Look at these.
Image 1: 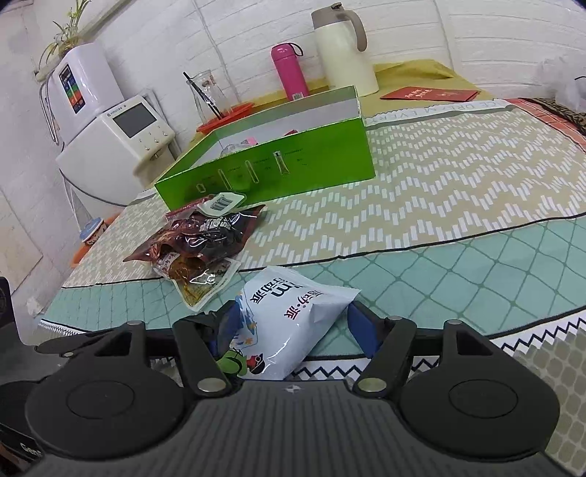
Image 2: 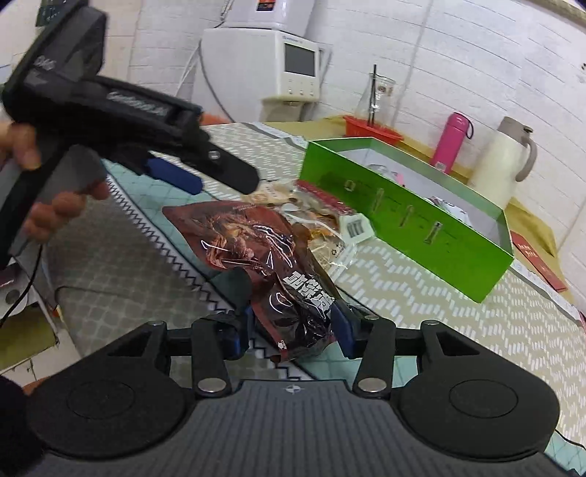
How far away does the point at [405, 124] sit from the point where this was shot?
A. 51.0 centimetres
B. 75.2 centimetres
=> B.
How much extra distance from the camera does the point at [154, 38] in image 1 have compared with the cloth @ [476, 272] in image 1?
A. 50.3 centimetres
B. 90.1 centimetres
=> A.
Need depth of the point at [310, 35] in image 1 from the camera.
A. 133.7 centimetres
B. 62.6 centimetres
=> B.
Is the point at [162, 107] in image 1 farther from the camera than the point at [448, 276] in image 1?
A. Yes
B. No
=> A.
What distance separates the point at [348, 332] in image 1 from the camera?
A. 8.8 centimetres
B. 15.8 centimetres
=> B.
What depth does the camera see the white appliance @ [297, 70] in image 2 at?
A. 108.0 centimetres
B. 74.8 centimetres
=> B.
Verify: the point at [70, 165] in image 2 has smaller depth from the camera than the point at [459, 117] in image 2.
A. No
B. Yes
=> B.
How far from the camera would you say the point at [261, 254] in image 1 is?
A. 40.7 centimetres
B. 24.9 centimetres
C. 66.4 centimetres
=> B.
